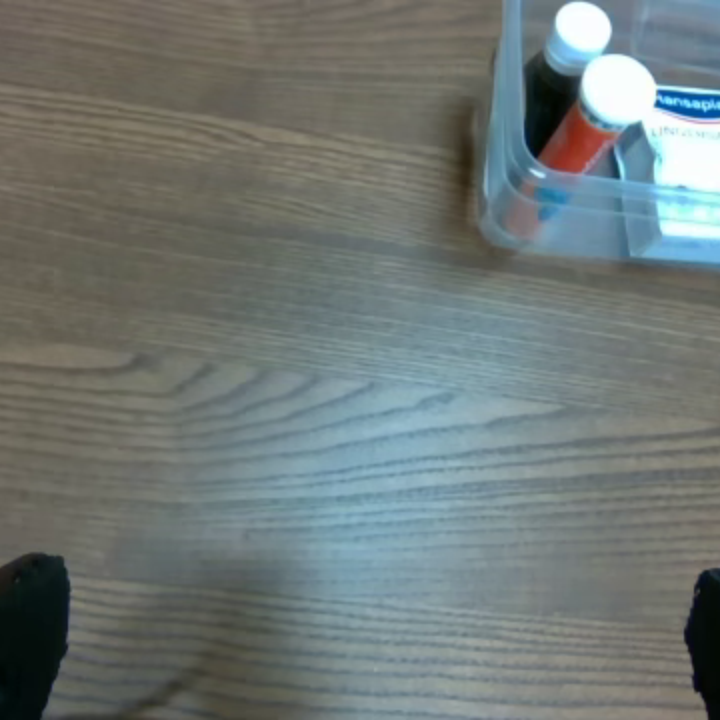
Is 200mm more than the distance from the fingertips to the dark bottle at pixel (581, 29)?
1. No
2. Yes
1
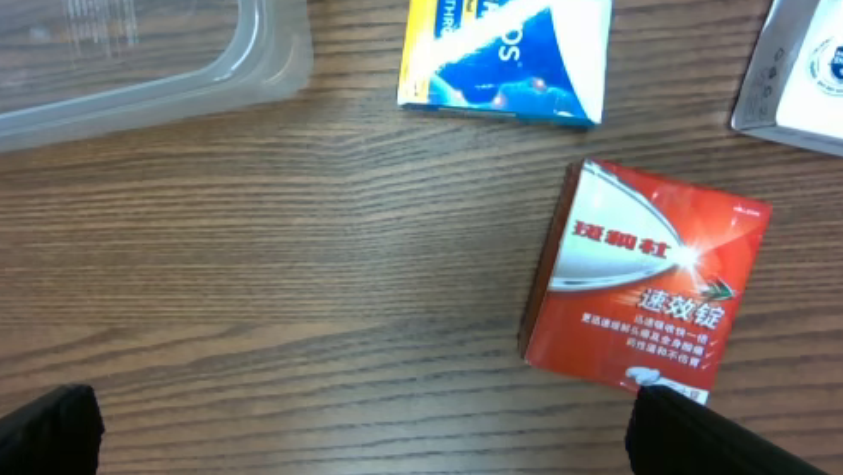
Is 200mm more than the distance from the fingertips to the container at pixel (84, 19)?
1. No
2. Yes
1
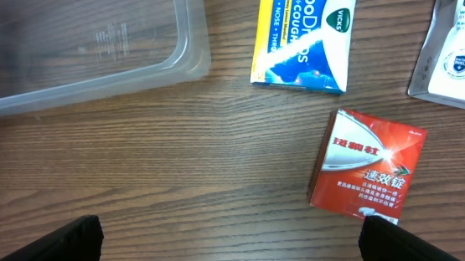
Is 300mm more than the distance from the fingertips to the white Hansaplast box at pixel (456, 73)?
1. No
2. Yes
2
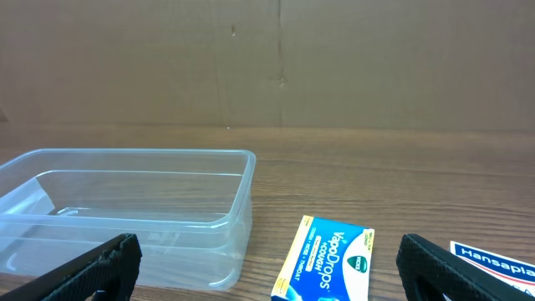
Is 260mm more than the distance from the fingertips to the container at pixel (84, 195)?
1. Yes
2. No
2
